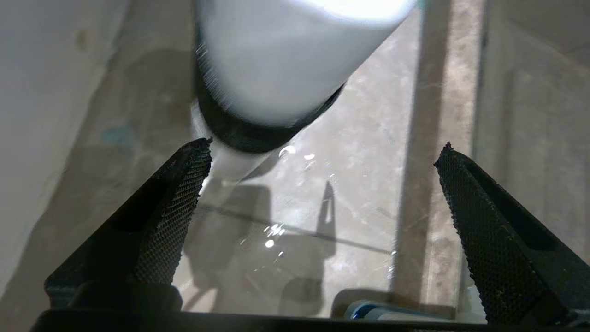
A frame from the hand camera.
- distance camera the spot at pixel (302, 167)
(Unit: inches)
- around 11.7 in
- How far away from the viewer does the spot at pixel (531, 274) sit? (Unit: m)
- around 0.071 m
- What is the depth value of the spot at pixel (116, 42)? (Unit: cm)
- around 26.6 cm
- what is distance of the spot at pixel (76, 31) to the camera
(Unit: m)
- around 0.220 m
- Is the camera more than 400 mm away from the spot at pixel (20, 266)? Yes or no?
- no
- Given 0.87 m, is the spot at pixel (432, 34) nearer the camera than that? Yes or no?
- yes
